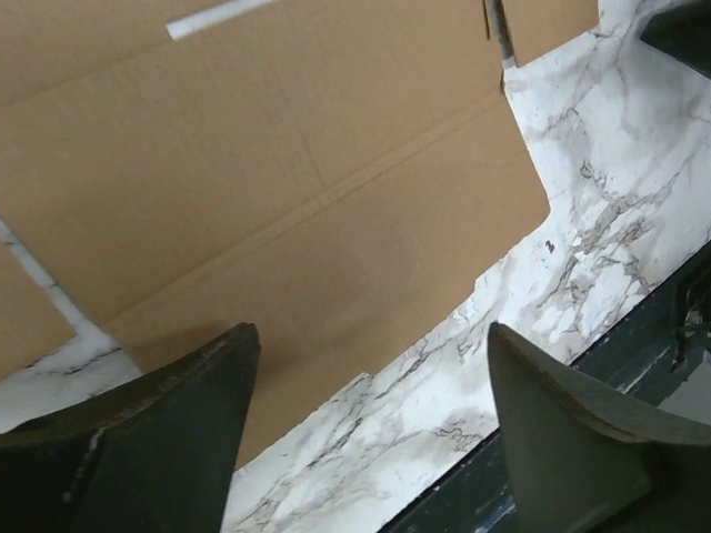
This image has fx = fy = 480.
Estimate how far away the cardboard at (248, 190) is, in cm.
17.5
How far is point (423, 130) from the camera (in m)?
0.192
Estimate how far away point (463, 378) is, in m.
0.252
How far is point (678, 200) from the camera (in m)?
0.346
